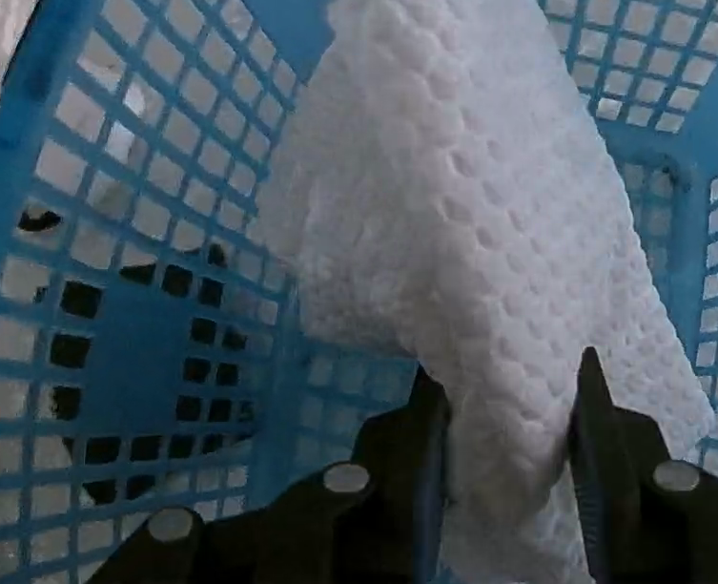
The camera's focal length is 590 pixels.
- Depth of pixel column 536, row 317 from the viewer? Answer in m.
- 0.098 m
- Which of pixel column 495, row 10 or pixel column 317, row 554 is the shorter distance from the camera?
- Pixel column 317, row 554
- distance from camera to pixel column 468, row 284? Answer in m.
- 0.095 m
